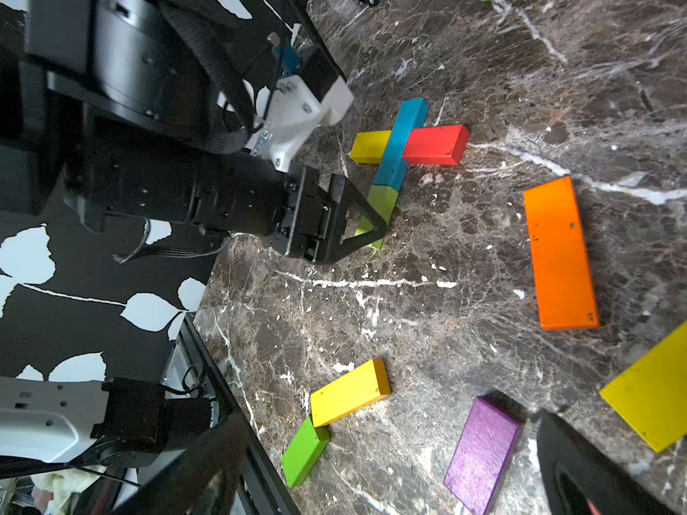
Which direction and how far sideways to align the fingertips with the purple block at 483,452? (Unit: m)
Should be 0.060 metres right.
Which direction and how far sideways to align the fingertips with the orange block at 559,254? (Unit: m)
Should be 0.106 metres right.
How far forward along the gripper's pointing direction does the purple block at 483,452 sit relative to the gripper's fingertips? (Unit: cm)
Around 4.9 centimetres to go.
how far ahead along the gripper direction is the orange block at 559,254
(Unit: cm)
About 9.9 centimetres, forward only.
